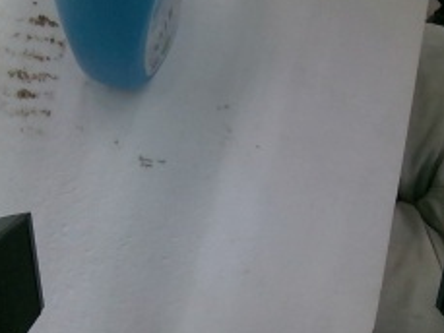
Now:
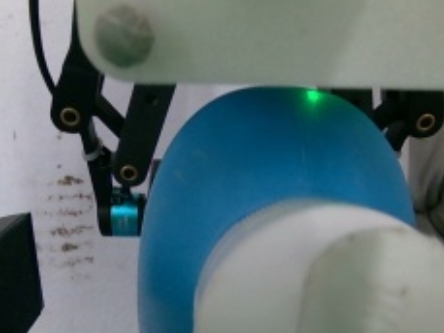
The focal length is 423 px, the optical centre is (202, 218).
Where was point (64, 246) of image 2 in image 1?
[21, 92]
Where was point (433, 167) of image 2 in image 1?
[428, 146]
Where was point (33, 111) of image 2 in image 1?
out of view
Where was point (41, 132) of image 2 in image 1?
out of view
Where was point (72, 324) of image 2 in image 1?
[10, 183]
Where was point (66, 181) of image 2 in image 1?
[40, 20]
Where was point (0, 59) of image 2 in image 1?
out of view
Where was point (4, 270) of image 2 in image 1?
on the gripper
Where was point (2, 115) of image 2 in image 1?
out of view
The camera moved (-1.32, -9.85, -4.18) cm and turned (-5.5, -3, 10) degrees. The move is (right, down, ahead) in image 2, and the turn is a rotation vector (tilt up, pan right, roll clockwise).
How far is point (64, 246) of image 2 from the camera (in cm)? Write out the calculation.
Same point in image 1: (21, 92)
Lens distortion: small
With the camera's turn undone = (21, 92) rotated by (5.5, 3, -10) degrees = (19, 82)
Shift in y = 82 - 246 = -164 px
Pixels from centre = 82 - 218 = -136 px
Depth = (focal length * move down - pixels from centre * move ahead) / shift = (423 * (-9.85) - (-136) * (-4.18)) / (-164) = (-4166.55 - 568.48) / (-164) = -4735.03 / (-164) = 28.9 cm
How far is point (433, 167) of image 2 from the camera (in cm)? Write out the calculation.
Same point in image 1: (428, 146)
Lens distortion: small
With the camera's turn undone = (428, 146) rotated by (5.5, 3, -10) degrees = (443, 58)
Shift in y = 58 - 167 = -109 px
Pixels from centre = 58 - 218 = -160 px
Depth = (focal length * move down - pixels from centre * move ahead) / shift = (423 * (-9.85) - (-160) * (-4.18)) / (-109) = (-4166.55 - 668.8) / (-109) = -4835.35 / (-109) = 44.4 cm
